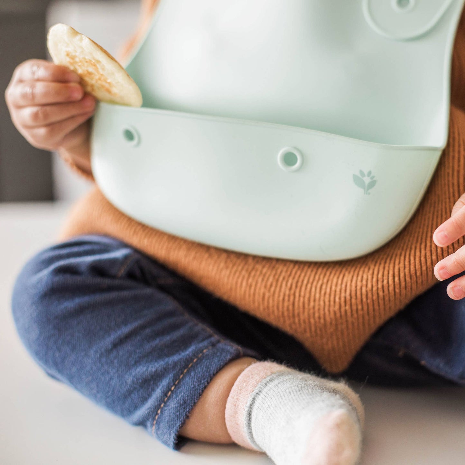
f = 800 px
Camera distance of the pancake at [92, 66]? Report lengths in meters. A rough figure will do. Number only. 0.49
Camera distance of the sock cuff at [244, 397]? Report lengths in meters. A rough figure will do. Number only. 0.45
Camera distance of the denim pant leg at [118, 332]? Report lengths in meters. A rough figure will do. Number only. 0.49
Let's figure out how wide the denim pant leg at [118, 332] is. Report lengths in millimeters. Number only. 92
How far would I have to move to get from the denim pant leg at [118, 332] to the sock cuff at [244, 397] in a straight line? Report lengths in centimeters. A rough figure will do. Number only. 9
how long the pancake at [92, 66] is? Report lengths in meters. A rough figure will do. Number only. 0.07
